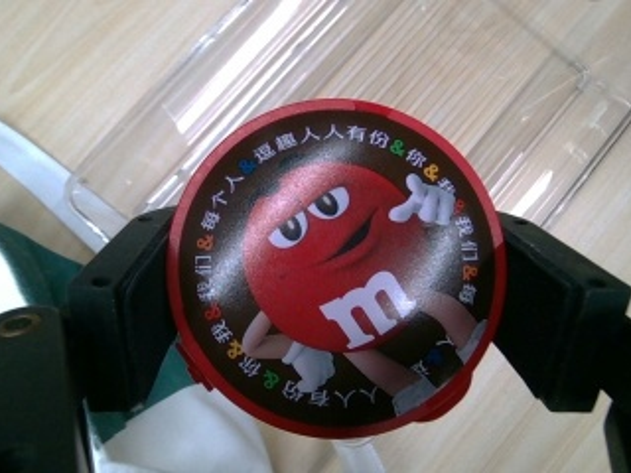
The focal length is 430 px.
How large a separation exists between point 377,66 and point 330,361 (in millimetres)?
223

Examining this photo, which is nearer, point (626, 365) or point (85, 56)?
point (626, 365)

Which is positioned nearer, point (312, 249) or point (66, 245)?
point (312, 249)

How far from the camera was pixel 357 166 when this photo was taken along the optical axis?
84mm

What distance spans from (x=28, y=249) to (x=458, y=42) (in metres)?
0.263

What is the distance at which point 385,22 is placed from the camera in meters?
0.265

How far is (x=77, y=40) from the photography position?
0.814 ft

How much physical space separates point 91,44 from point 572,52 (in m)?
0.296

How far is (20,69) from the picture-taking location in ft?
0.800

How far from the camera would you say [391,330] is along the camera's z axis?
8.4 centimetres

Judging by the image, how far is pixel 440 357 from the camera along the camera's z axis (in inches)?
3.30

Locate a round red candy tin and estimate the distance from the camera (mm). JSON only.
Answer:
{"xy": [336, 267], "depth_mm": 83}

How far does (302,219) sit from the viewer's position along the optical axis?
3.26 inches

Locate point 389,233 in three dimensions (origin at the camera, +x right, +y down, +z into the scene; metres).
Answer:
(0.014, -0.001, 0.084)

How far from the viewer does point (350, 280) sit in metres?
0.083

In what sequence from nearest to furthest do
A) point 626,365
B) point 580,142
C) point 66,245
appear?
point 626,365, point 66,245, point 580,142

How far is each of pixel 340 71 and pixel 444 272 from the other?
205 mm

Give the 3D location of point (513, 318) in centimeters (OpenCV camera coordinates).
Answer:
(4.0, 1.7, 8.9)
